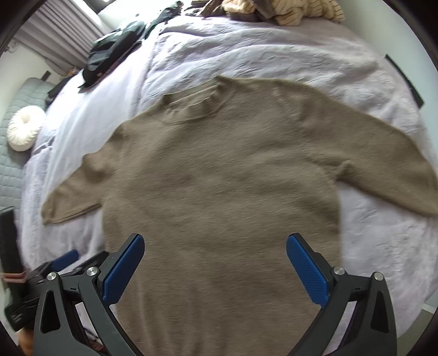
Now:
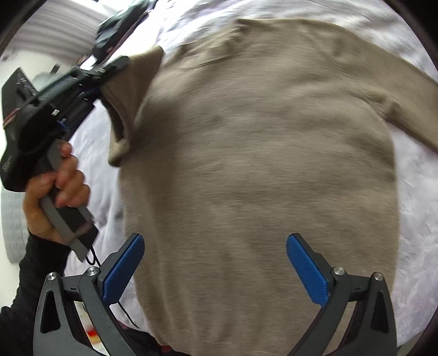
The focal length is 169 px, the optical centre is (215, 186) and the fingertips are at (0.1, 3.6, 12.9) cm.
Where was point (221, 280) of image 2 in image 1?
[190, 308]
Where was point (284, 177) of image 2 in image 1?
[239, 233]
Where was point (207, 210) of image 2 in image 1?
[178, 254]
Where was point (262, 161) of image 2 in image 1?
[222, 220]
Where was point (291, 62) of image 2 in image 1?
[259, 128]
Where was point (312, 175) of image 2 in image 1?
[262, 232]
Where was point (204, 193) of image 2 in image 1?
[176, 240]
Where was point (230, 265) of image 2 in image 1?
[198, 297]
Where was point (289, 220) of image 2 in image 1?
[243, 266]
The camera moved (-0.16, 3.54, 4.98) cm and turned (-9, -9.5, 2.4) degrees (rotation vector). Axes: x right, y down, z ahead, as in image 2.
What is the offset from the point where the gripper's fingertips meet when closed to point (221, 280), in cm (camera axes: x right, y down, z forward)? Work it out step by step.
In image 1: (190, 308)
Lens distortion: too large to triangulate
Estimated depth ≈ 18.4 cm
Right of the camera ≈ 0.7 cm
Down from the camera ≈ 11.5 cm
From the fingertips = (right, down, depth) - fingertips = (0.7, 11.5, 18.4) - (0.1, 3.6, 12.9) = (0.6, 7.9, 5.5) cm
Would the fingertips close on that exact spot? no
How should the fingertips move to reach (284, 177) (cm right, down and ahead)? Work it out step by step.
In image 1: (239, 233)
Lens distortion: too large to triangulate
Estimated depth ≈ 16.6 cm
Right of the camera ≈ 7.1 cm
Down from the camera ≈ -0.9 cm
From the fingertips = (right, down, depth) - fingertips = (7.1, -0.9, 16.6) - (0.1, 3.6, 12.9) = (7.0, -4.5, 3.7) cm
Would the fingertips close on that exact spot? no
